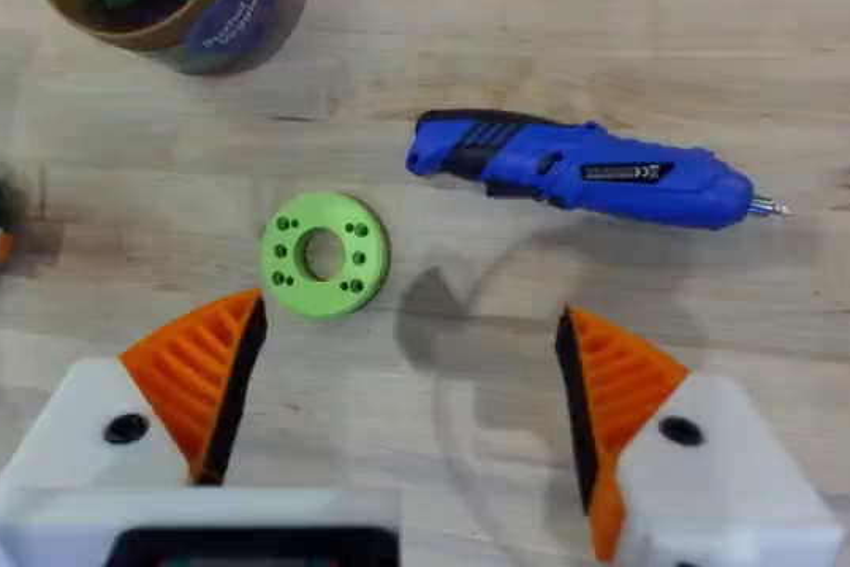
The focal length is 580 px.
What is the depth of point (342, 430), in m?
0.42
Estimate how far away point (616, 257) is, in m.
0.38
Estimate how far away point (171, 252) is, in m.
0.45
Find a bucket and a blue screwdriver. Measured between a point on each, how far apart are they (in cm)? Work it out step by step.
Bucket: at (198, 34), depth ≈ 36.3 cm
Blue screwdriver: at (567, 165), depth ≈ 34.4 cm
Difference across the image ≈ 24.1 cm
Depth difference = 36.3 - 34.4 = 1.9 cm
Distance = sqrt(difference across the image^2 + depth difference^2) = sqrt(24.1^2 + 1.9^2) = 24.2 cm
